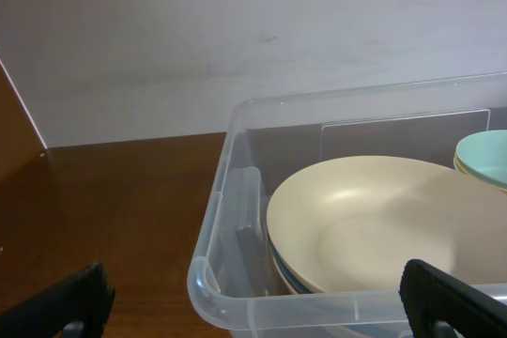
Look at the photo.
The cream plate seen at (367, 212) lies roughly 25.4 cm from the fingertips.
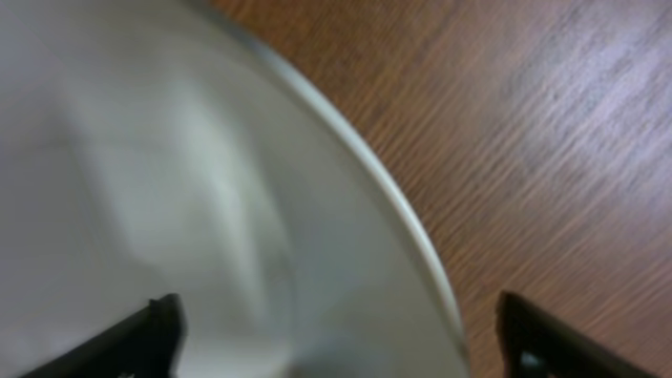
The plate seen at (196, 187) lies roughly 5.6 cm from the fingertips.
